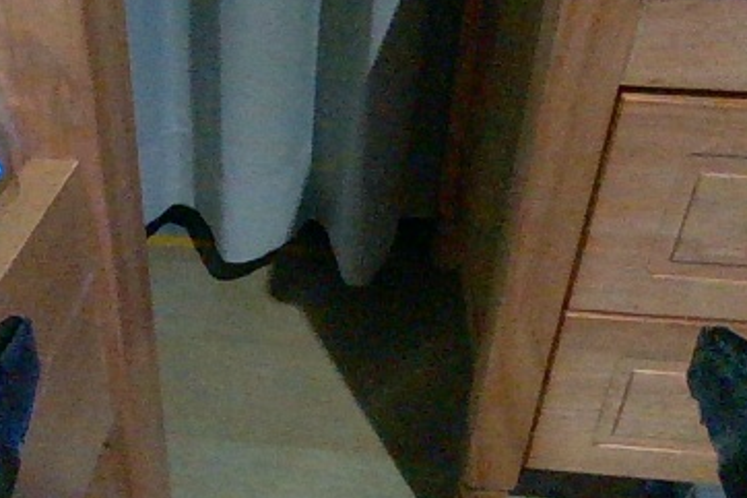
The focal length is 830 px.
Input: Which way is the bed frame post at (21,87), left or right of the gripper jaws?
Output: left
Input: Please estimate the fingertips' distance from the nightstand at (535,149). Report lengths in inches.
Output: 14
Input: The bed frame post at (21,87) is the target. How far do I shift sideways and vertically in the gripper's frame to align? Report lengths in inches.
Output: left 5; down 3
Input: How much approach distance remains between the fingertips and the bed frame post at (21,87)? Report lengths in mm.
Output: 235
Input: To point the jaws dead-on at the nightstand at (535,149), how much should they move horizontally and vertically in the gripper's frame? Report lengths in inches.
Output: right 5; down 5
